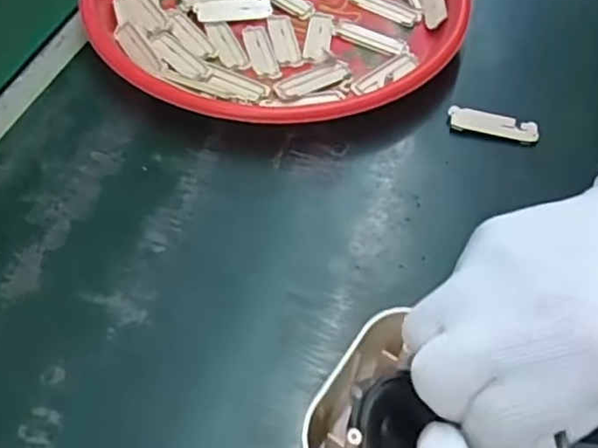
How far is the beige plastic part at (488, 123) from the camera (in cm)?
44.7
